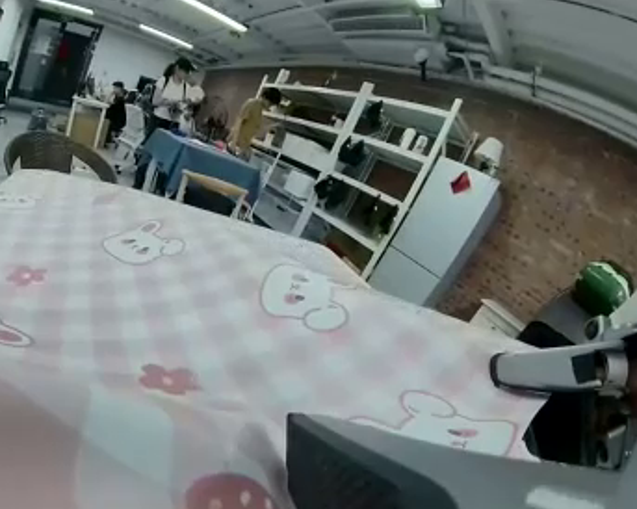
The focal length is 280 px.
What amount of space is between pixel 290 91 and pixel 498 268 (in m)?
3.162

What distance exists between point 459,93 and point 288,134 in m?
1.933

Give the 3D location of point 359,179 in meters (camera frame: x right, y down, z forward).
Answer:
(0.484, -0.872, 3.297)

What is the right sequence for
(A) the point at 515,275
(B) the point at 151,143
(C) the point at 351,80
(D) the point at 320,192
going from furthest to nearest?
(C) the point at 351,80 → (D) the point at 320,192 → (A) the point at 515,275 → (B) the point at 151,143

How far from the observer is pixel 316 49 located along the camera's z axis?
12.847ft

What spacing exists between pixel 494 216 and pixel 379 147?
119.0 centimetres

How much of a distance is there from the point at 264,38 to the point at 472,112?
3637mm

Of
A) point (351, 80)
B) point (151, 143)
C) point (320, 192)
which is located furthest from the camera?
point (351, 80)

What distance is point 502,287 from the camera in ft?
7.737

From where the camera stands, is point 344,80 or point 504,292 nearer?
point 504,292

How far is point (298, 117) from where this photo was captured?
350.2 cm

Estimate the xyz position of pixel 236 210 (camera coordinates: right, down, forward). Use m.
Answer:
(-0.461, -0.259, 1.561)

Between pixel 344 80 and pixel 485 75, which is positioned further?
pixel 344 80

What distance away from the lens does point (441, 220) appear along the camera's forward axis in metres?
2.178

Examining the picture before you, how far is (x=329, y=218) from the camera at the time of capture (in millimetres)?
2884

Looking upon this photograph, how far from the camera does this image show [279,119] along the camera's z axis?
11.598 ft

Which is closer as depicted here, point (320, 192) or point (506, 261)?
point (506, 261)

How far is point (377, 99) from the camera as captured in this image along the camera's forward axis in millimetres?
2605

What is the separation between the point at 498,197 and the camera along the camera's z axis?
6.997ft

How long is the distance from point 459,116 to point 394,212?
0.992 metres

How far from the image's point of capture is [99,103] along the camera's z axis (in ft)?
10.706

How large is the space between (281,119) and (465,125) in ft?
7.068

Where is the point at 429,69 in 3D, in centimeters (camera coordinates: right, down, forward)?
(126.1, -198.6, 280.0)
